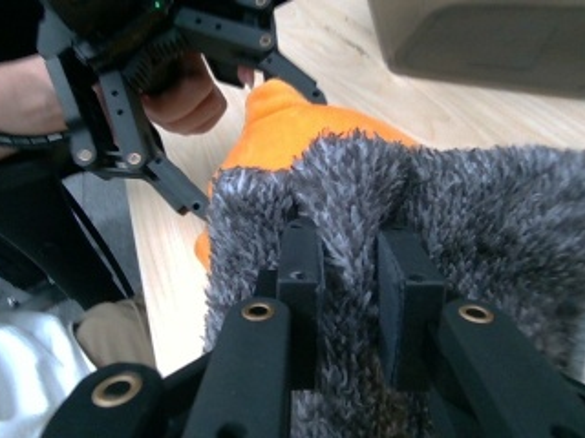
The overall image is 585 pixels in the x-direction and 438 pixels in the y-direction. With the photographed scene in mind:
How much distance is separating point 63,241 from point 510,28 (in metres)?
0.494

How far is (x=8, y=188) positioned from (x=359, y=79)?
0.355 metres

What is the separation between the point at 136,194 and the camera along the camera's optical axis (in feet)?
1.176

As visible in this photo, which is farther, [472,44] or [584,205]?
[472,44]

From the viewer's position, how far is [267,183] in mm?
89

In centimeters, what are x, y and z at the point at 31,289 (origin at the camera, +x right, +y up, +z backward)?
(-88.7, -24.0, -136.9)

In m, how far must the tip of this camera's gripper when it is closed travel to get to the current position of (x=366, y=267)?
0.029

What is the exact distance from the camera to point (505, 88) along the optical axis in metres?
0.298

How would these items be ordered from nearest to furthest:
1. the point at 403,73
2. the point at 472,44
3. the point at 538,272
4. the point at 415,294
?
the point at 415,294 → the point at 538,272 → the point at 472,44 → the point at 403,73

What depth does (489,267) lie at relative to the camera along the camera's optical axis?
0.092m

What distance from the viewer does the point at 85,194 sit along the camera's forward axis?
1.674 metres

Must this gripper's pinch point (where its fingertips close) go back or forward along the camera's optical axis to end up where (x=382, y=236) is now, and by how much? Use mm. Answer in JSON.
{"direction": "back", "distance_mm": 30}

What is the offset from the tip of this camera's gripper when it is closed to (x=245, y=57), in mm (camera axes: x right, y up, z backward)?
(-34, 84, -78)

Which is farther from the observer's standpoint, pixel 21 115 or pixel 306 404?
pixel 21 115

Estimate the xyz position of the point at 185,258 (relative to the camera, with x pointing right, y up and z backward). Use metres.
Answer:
(-0.077, -0.029, -0.290)

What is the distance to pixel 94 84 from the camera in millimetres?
196

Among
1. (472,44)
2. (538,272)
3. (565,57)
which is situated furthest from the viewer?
(472,44)

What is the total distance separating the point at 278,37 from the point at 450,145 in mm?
283

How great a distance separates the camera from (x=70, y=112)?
0.179m

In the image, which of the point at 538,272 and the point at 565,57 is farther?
the point at 565,57

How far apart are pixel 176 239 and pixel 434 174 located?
0.250 m

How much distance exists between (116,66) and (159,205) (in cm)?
16.4

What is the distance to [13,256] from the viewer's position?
4.240 feet

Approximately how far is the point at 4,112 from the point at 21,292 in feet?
4.361

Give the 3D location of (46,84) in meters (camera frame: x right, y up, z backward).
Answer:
(-0.179, 0.098, -0.293)

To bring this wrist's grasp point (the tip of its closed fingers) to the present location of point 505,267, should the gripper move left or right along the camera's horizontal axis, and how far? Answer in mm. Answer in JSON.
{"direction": "right", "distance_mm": 38}

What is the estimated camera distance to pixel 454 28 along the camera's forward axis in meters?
0.283
